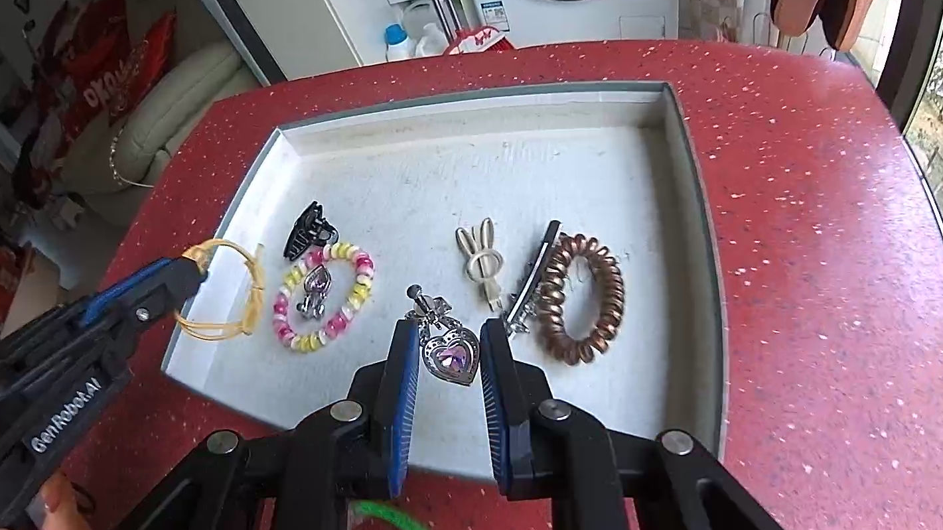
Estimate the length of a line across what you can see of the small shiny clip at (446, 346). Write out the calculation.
Actual size ≈ 3.1 cm
Edge pixels: (413, 308), (474, 377)
Size in pixels = √((474 - 413)² + (377 - 308)²) = 92 px
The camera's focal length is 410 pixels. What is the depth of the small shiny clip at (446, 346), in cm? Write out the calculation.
Distance from the camera = focal length · actual size / size in pixels = 410 · 3.1 / 92 = 13.8 cm
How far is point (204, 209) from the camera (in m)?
0.345
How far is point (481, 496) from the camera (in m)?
0.150
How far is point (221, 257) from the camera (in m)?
0.252
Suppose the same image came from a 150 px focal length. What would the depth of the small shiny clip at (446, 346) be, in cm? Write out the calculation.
Distance from the camera = focal length · actual size / size in pixels = 150 · 3.1 / 92 = 5.1 cm
